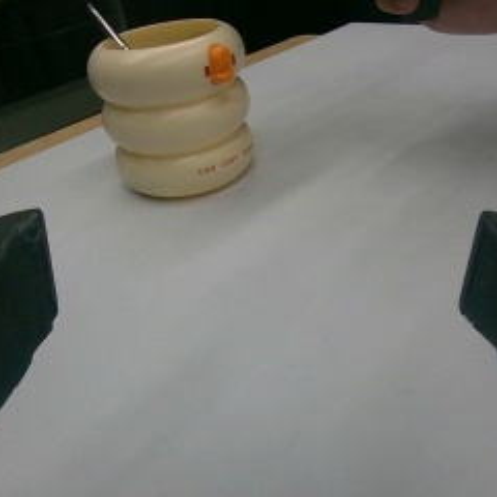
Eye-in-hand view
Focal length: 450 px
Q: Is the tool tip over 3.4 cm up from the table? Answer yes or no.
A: Yes.
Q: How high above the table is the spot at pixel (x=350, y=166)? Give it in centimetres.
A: 0.0 cm.
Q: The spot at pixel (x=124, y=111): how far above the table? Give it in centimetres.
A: 6.7 cm.
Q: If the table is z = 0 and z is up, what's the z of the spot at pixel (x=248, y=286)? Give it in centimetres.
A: 0.0 cm.
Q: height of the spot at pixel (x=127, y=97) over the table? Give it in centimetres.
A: 7.7 cm.
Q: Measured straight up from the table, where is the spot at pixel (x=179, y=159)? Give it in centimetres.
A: 3.3 cm.
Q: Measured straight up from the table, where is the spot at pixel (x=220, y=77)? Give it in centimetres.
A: 7.9 cm.
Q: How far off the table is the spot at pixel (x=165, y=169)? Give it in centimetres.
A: 2.8 cm.
